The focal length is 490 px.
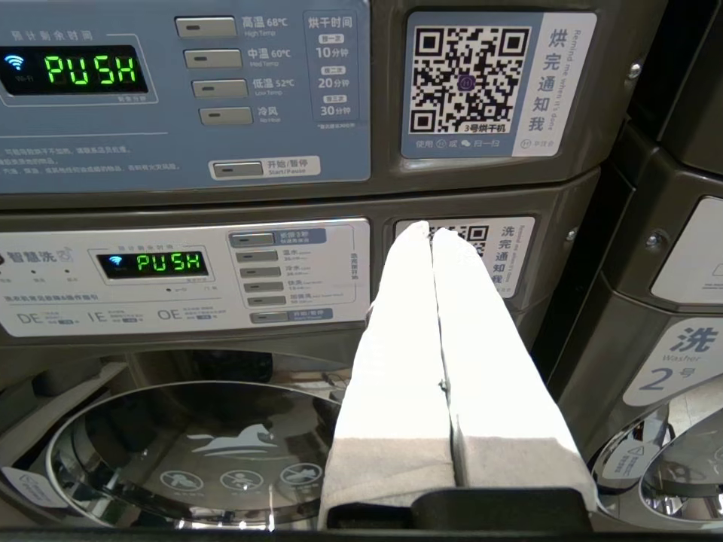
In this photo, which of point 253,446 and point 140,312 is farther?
point 253,446

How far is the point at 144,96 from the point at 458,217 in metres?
0.201

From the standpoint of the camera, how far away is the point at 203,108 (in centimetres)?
26.5

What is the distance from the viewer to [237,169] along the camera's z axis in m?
0.292

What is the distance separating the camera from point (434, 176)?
12.19 inches

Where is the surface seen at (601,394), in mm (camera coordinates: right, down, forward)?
(261, 134, 519)

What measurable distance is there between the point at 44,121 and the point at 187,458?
447mm

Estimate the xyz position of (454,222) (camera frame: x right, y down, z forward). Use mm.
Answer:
(65, -34, 339)

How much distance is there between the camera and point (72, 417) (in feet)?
1.696

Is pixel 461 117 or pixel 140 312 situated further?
pixel 140 312

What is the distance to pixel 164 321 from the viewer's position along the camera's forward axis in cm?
38.4

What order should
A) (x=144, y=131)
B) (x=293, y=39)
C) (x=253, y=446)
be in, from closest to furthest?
(x=293, y=39) < (x=144, y=131) < (x=253, y=446)

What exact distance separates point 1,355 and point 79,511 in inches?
12.35

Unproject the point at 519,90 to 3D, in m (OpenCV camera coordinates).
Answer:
(0.089, -0.102, 0.273)

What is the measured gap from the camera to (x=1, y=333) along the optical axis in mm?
395

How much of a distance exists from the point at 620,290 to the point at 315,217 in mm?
283

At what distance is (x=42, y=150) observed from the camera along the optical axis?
0.280 m

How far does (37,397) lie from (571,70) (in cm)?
53.3

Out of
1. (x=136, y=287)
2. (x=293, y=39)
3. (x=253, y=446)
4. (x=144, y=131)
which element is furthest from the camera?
(x=253, y=446)

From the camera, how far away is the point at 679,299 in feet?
1.317

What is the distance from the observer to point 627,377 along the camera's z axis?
486mm

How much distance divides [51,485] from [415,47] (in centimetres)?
63.3

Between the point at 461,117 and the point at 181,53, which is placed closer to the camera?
the point at 181,53
